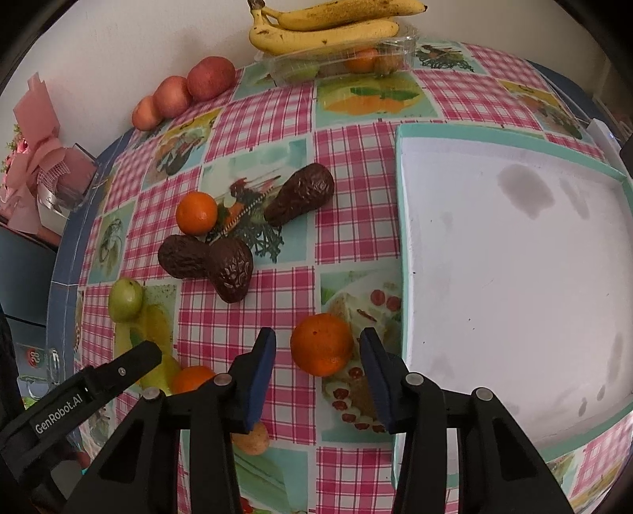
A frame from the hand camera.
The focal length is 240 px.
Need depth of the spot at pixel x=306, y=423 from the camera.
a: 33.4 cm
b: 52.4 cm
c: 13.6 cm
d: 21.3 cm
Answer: c
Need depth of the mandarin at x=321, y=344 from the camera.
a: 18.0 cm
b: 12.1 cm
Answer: b
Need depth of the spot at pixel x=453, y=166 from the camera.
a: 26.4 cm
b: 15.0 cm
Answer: b
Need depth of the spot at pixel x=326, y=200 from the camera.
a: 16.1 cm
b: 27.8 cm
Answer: a
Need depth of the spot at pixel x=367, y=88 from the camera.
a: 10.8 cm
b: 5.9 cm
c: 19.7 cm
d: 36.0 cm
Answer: c
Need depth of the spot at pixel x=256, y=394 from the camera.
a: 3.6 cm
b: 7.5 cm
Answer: b
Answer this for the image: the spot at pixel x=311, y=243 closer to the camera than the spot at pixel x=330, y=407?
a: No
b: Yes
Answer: a
